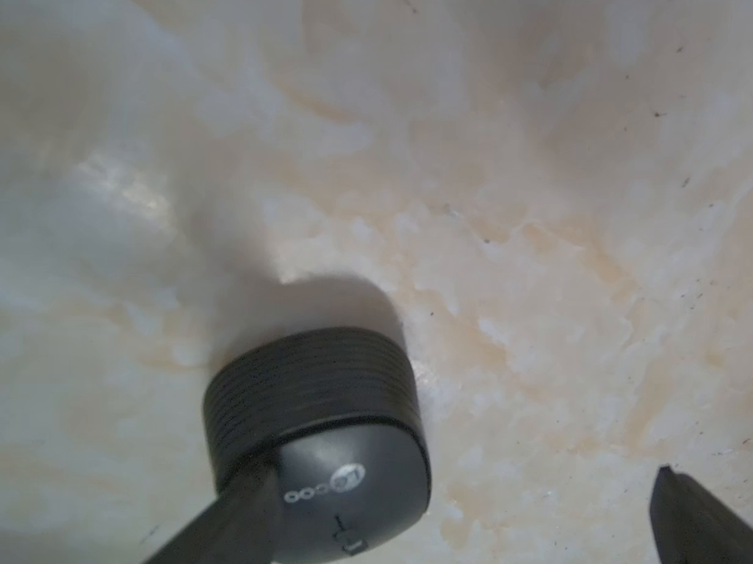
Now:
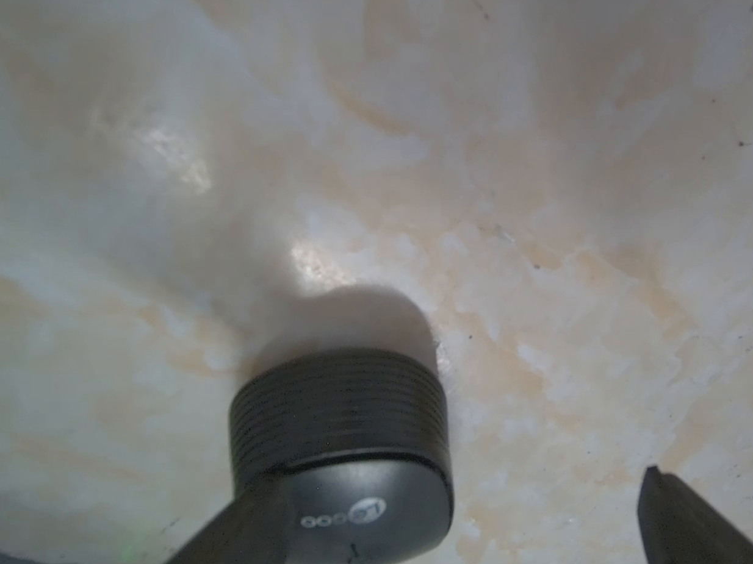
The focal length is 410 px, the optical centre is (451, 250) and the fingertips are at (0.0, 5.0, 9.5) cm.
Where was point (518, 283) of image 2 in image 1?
[471, 258]
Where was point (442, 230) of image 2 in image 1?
[393, 211]
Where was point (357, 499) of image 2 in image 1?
[337, 467]
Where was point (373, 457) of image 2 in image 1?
[348, 423]
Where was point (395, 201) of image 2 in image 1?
[346, 186]
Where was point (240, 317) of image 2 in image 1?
[207, 310]
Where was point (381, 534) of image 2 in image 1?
[363, 502]
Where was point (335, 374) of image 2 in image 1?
[304, 355]
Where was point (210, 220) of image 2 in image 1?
[169, 215]
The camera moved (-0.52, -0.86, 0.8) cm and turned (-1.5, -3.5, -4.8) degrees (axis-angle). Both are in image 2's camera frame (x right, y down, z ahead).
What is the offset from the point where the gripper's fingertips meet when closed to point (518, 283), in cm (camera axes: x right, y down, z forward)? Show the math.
In image 1: (471, 258)
Lens distortion: small
With the camera's turn undone = (471, 258) rotated by (1.5, 3.5, 4.8) degrees = (496, 250)
Disparity in y = 250 − 283 = -33 px
Pixels from centre = 250 − 250 = 0 px
Depth = (focal length × move down − pixels from centre × move ahead) ÷ disparity = (410 × (-0.86) − 0 × 0.8) ÷ (-33) = (-352.6 − 0) ÷ (-33) = -352.6 ÷ (-33) = 10.7 cm
Right of the camera = (x − centre x) × depth ÷ focal length = (518 − 451) × 10.7 ÷ 410 = 1.7 cm
Down from the camera = (y − centre y) × depth ÷ focal length = (283 − 250) × 10.7 ÷ 410 = 0.9 cm
Offset = (right, down, depth) − fingertips = (1.7, 0.9, 10.7) − (0.0, 5.0, 9.5) = (1.7, -4.1, 1.2) cm
If I closed now, would that point be between the fingertips? no
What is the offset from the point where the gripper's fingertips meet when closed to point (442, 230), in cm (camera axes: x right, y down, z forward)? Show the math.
In image 1: (393, 211)
Lens distortion: small
With the camera's turn undone = (393, 211) rotated by (1.5, 3.5, 4.8) degrees = (422, 197)
Disparity in y = 197 − 230 = -33 px
Pixels from centre = 197 − 250 = -53 px
Depth = (focal length × move down − pixels from centre × move ahead) ÷ disparity = (410 × (-0.86) − (-53) × 0.8) ÷ (-33) = (-352.6 − (-42.4)) ÷ (-33) = -310.2 ÷ (-33) = 9.4 cm
Right of the camera = (x − centre x) × depth ÷ focal length = (442 − 451) × 9.4 ÷ 410 = -0.2 cm
Down from the camera = (y − centre y) × depth ÷ focal length = (230 − 250) × 9.4 ÷ 410 = -0.5 cm
Offset = (right, down, depth) − fingertips = (-0.2, -0.5, 9.4) − (0.0, 5.0, 9.5) = (-0.2, -5.5, -0.1) cm
If I closed now, would that point be between the fingertips? no
